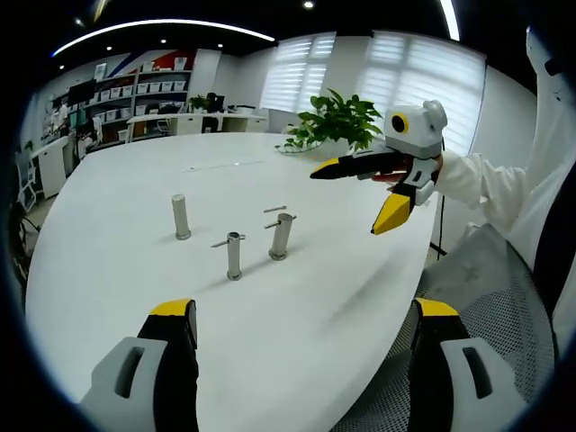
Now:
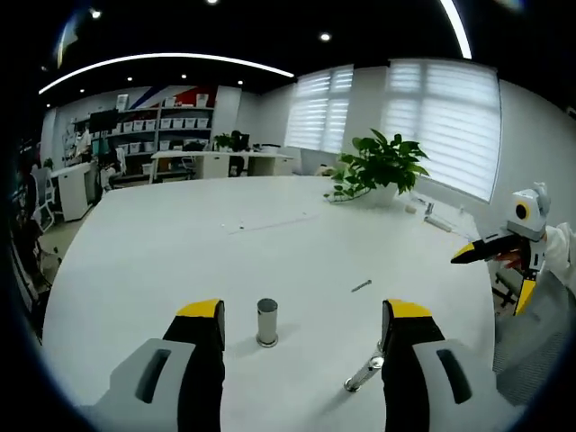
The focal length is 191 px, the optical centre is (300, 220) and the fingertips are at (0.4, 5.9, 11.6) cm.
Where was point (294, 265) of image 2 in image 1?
[225, 192]
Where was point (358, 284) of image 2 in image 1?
[273, 208]
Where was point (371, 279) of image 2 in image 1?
[287, 205]
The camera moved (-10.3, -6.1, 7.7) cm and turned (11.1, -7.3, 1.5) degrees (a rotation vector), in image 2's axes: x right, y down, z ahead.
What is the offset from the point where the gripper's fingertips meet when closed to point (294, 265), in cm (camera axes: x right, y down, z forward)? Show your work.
In image 1: (225, 192)
Lens distortion: too large to triangulate
Depth ≈ 33.7 cm
Right of the camera ≈ -1.0 cm
Down from the camera ≈ 8.2 cm
From the fingertips = (right, down, depth) - fingertips = (-1.0, 8.2, 33.7) - (0.4, 5.9, 11.6) = (-1.4, 2.3, 22.1) cm
Between the fingers? no
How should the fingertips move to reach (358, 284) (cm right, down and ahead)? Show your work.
In image 1: (273, 208)
Lens distortion: too large to triangulate
Depth ≈ 30.7 cm
Right of the camera ≈ 10.1 cm
Down from the camera ≈ 11.2 cm
From the fingertips = (right, down, depth) - fingertips = (10.1, 11.2, 30.7) - (0.4, 5.9, 11.6) = (9.7, 5.3, 19.1) cm
Between the fingers? no
